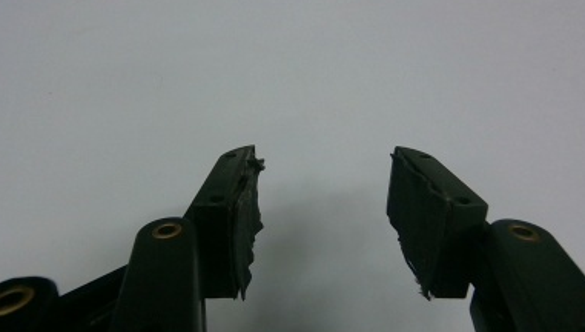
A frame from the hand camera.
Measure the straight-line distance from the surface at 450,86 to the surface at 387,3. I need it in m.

0.098 metres

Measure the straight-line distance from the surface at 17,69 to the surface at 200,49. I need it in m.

0.113 metres

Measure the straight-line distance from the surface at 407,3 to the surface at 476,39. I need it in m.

0.062 metres

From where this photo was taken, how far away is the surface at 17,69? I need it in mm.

208 millimetres

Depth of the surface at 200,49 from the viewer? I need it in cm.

22.5 centimetres

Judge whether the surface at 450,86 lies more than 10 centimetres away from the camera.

yes

